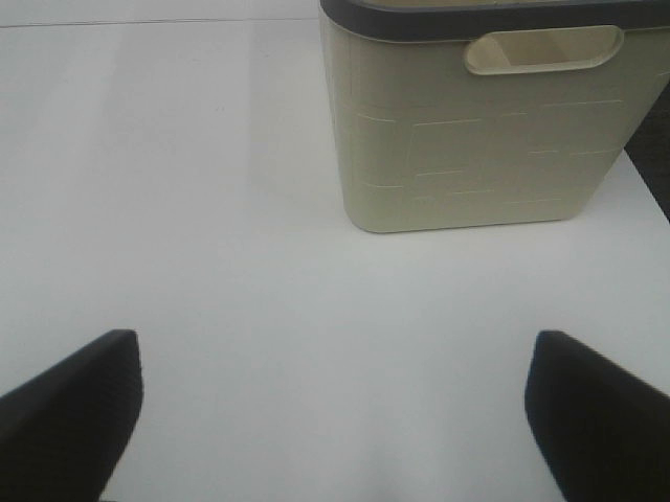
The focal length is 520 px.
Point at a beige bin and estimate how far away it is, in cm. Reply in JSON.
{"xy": [471, 126], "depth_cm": 35.2}
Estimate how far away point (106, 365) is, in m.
0.10
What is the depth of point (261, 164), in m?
0.51
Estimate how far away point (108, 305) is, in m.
0.40
